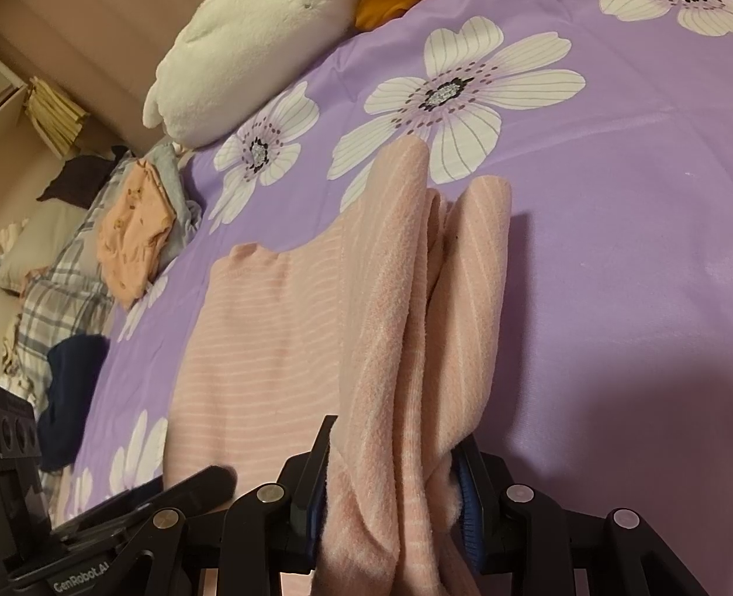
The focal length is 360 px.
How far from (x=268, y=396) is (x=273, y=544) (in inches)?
3.99

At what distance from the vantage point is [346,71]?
371 millimetres

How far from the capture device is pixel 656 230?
111mm

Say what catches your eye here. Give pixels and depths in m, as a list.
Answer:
- white plush toy [262, 39]: 0.358 m

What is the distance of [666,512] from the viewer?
2.52 inches

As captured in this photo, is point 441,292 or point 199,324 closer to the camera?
point 441,292

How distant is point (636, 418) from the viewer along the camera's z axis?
8.7cm

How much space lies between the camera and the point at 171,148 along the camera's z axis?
1.823 ft

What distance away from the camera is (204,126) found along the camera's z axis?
492mm

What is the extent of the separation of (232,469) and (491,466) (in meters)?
0.125

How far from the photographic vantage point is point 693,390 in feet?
0.253

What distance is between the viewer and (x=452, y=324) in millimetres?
101

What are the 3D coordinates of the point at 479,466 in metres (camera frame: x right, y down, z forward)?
(0.028, 0.042, 0.079)

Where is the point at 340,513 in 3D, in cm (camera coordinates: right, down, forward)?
(-0.7, 4.7, 6.9)

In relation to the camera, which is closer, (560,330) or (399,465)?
(399,465)

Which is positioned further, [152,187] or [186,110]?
[152,187]

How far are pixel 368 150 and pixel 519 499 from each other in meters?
0.290

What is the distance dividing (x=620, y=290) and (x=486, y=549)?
10.5 cm
